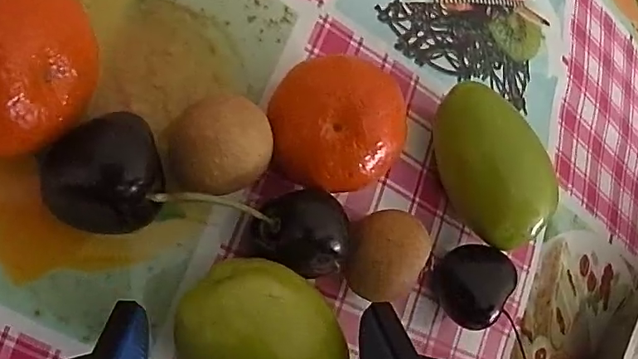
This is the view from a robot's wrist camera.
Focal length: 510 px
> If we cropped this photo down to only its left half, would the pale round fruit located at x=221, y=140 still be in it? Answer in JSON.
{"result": "yes"}
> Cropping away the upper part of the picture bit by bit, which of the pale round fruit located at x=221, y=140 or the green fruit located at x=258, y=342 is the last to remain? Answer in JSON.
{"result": "the green fruit"}
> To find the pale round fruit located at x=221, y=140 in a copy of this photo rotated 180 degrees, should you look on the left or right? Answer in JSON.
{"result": "right"}
